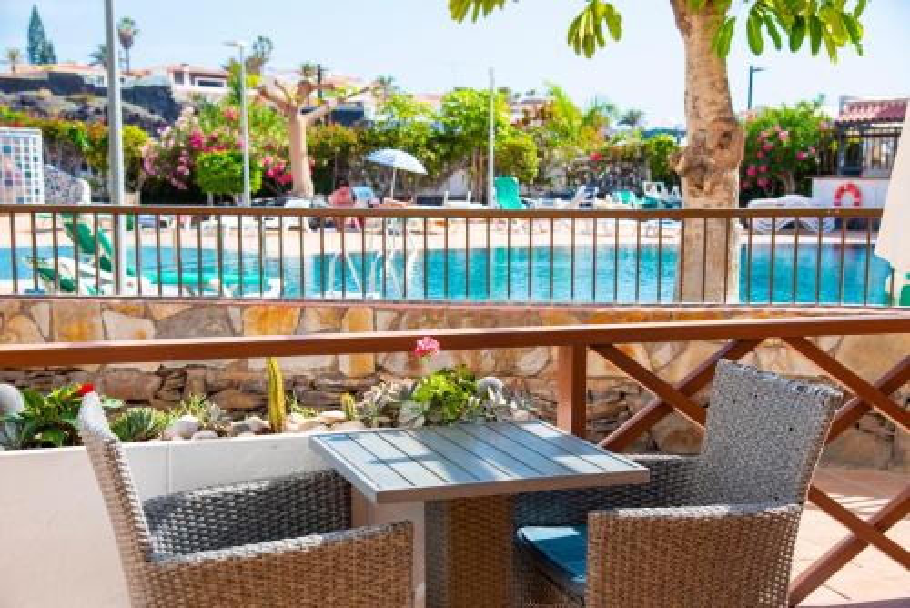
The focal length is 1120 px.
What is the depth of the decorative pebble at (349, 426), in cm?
466.8
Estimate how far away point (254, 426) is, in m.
5.043
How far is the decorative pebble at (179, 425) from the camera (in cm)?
485.5
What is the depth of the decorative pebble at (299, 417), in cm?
525.4
